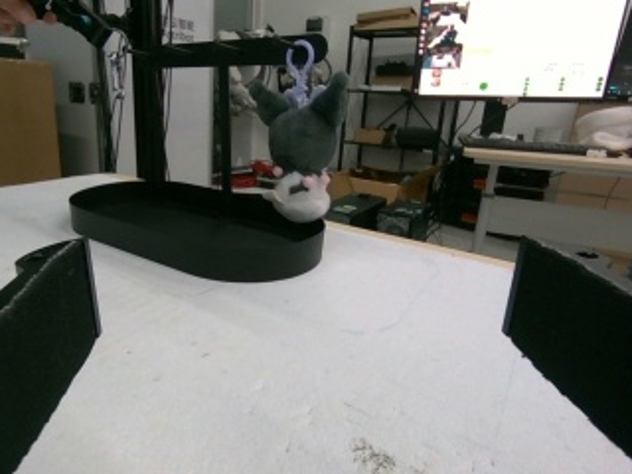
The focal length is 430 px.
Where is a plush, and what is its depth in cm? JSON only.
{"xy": [303, 123], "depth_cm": 37.9}
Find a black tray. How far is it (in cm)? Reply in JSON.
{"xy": [212, 232], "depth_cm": 46.1}
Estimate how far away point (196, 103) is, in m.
2.59
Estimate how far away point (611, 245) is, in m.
1.56
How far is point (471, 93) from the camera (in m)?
1.55
